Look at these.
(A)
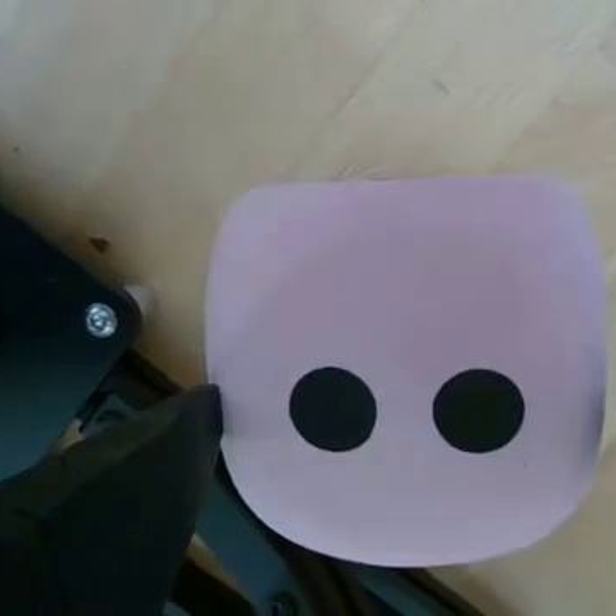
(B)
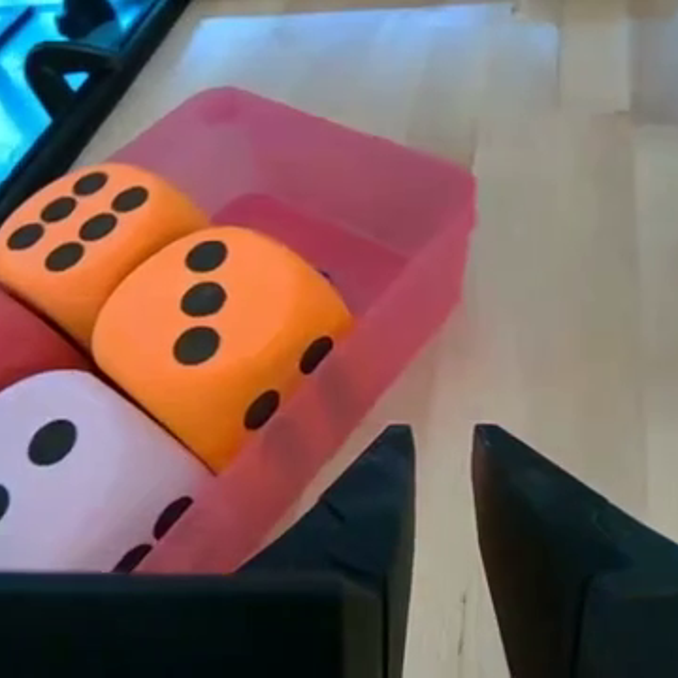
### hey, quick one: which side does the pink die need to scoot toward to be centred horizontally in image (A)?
left

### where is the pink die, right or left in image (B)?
left

